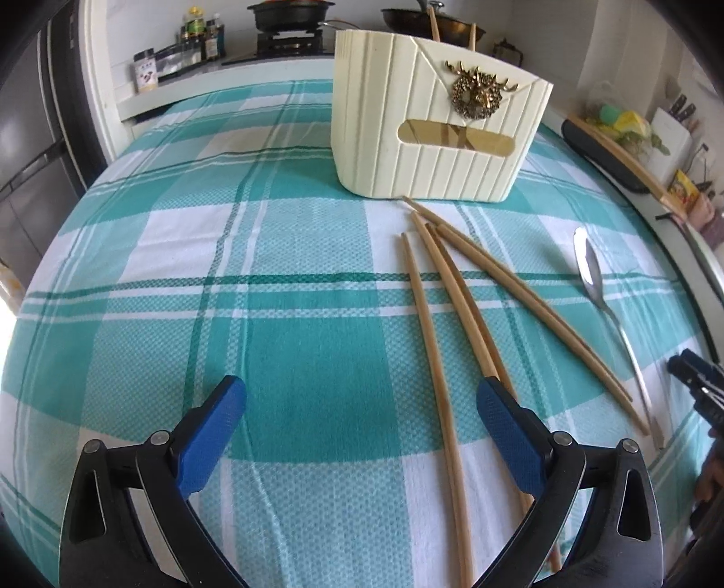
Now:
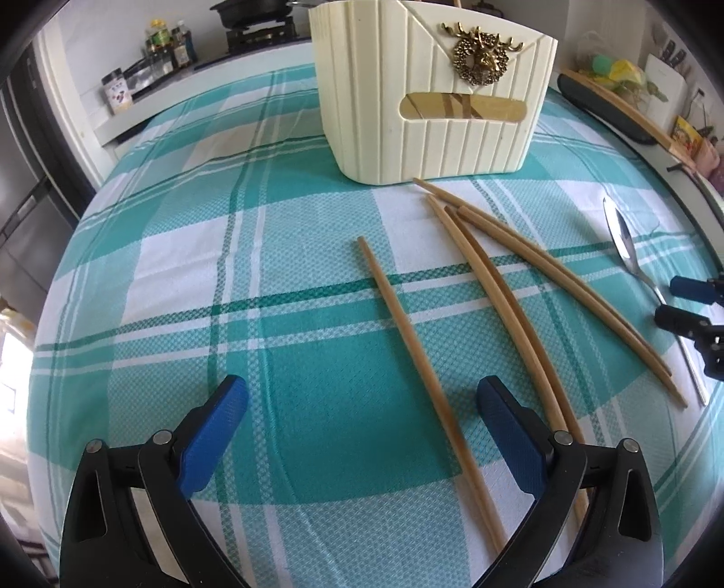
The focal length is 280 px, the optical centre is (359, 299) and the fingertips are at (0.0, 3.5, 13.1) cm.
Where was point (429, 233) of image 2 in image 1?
[407, 243]
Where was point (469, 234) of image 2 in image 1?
[443, 248]
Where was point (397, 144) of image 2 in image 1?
[391, 163]
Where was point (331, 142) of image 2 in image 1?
[335, 154]
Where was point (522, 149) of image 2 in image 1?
[507, 182]
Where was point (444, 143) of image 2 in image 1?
[434, 167]
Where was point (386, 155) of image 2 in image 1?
[381, 172]
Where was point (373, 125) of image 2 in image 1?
[373, 144]
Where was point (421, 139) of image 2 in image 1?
[414, 161]
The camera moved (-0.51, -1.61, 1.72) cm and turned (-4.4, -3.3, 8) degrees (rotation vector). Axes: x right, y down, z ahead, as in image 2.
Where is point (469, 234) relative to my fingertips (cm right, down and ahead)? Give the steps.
In image 1: (443, 248)
Lens distortion: too large to triangulate
Depth by eye: about 14.9 cm
Right of the camera: about 6.3 cm
Down from the camera: about -3.8 cm
From the fingertips = (right, down, depth) - fingertips = (6.3, -3.8, 14.9) - (0.0, 3.5, 13.1) = (6.3, -7.3, 1.8) cm
Between the fingers? no
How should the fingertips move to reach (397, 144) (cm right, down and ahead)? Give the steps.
In image 1: (391, 163)
Lens distortion: too large to triangulate
Depth by eye: about 15.2 cm
Right of the camera: about 2.3 cm
Down from the camera: about -9.6 cm
From the fingertips = (right, down, depth) - fingertips = (2.3, -9.6, 15.2) - (0.0, 3.5, 13.1) = (2.3, -13.1, 2.1) cm
Between the fingers? no
